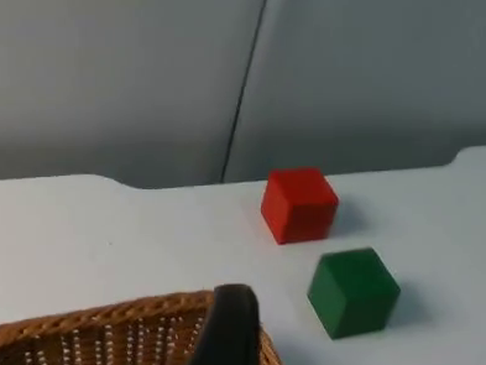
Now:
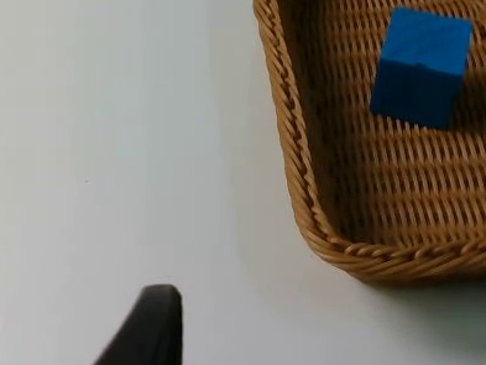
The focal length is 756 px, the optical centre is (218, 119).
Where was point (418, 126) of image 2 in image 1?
out of view
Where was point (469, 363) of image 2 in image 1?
out of view
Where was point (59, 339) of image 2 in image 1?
out of view
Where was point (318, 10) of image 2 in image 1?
out of view
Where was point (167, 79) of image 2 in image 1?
out of view
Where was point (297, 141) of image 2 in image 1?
out of view
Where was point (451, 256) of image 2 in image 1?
out of view
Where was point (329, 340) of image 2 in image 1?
out of view
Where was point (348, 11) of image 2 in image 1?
out of view
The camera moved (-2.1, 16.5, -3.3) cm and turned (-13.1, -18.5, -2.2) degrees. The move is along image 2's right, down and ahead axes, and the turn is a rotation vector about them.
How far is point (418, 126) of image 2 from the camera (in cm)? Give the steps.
In image 1: out of view, so can't triangulate
Depth ≈ 50.1 cm
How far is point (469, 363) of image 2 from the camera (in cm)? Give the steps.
In image 1: out of view, so can't triangulate
Depth ≈ 40.6 cm
